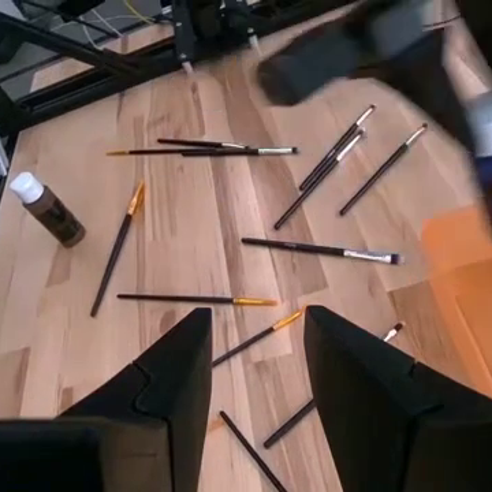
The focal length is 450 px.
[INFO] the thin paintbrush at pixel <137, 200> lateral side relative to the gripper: left
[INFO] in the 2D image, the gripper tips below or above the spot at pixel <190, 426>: above
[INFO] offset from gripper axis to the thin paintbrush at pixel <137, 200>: 4.6 inches left; 3.1 inches down
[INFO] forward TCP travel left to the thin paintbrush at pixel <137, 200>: 16.6 inches
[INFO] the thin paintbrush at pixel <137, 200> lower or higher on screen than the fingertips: higher
